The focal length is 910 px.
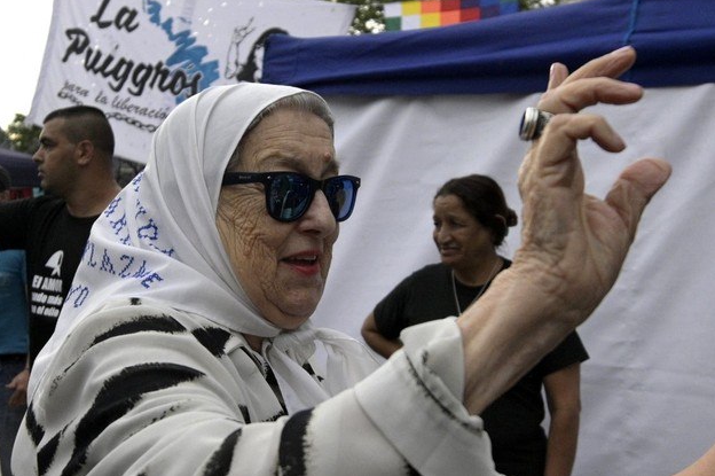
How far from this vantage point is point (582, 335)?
3.30 meters

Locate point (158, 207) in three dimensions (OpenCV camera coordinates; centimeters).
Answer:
(-37, -6, 169)

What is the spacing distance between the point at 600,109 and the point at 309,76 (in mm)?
1315

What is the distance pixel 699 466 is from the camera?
148 cm

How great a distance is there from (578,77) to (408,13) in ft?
10.2

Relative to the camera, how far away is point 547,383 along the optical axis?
122 inches

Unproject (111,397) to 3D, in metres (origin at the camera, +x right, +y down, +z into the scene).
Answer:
(-0.33, 0.21, 1.22)

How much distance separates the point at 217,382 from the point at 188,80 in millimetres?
4342

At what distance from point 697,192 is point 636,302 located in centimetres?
43

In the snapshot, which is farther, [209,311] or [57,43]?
[57,43]

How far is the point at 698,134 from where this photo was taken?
122 inches

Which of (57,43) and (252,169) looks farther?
(57,43)

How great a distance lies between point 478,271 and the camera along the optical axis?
3.38 meters

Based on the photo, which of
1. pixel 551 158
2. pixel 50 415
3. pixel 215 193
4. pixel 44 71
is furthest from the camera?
pixel 44 71

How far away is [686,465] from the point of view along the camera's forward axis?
2.99 meters

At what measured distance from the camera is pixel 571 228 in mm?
1094

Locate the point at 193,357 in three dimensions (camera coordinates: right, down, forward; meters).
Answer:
(-0.24, 0.18, 1.35)

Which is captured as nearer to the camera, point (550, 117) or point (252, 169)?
point (550, 117)

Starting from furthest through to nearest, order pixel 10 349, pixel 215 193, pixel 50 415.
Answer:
pixel 10 349
pixel 215 193
pixel 50 415

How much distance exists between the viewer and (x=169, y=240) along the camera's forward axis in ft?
5.39

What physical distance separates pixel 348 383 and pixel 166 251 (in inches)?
20.8

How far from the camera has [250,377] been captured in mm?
1547

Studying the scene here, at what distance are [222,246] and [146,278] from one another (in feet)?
0.59
